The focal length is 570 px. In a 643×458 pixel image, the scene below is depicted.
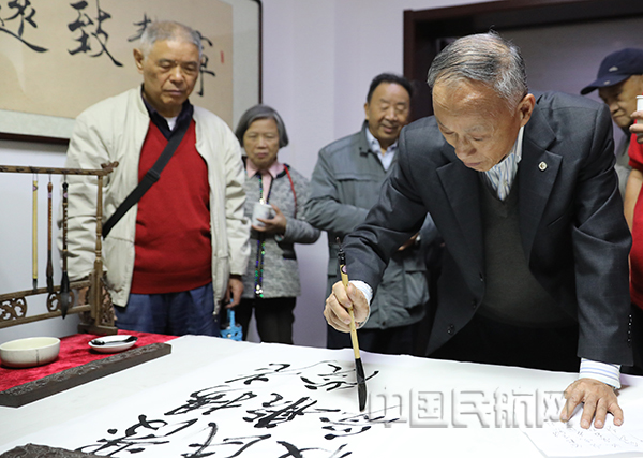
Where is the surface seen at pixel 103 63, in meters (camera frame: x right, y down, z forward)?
(-0.85, -0.64, 2.22)

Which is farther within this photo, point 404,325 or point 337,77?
point 337,77

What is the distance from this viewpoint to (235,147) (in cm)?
226

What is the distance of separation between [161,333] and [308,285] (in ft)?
4.89

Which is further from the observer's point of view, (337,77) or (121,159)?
(337,77)

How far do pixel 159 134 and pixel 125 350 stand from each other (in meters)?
0.90

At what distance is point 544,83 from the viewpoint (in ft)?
10.4

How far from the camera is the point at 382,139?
7.76ft

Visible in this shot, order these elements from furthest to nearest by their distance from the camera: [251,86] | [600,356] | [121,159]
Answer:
[251,86] → [121,159] → [600,356]

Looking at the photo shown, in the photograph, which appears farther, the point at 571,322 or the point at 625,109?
the point at 625,109

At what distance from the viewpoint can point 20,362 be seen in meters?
1.30

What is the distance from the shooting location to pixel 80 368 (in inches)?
48.9

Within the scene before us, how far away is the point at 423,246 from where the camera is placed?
2223 millimetres

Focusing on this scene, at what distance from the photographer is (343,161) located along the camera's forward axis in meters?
2.35

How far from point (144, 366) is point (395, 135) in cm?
145

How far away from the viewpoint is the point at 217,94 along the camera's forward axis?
9.39 ft

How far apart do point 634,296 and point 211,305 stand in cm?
139

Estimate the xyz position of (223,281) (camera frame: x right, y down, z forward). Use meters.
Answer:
(-0.37, 0.20, 2.15)

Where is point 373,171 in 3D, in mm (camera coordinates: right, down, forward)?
(213, -237, 2340)

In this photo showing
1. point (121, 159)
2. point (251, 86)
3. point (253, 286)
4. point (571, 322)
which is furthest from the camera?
point (251, 86)

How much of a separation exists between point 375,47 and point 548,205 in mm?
2365

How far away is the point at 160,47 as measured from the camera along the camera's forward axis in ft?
6.53

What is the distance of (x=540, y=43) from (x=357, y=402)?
2.74 meters
